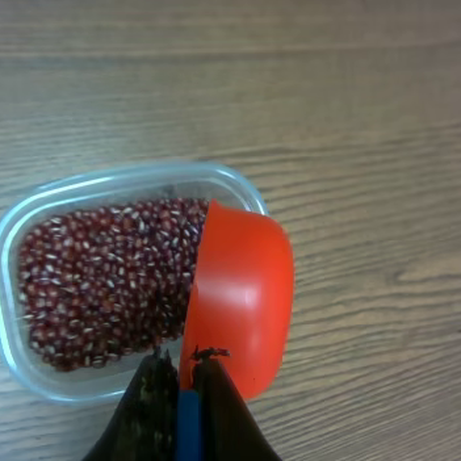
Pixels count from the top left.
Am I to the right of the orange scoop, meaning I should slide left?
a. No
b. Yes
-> a
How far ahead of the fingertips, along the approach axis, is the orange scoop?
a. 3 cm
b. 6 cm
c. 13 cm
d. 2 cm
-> a
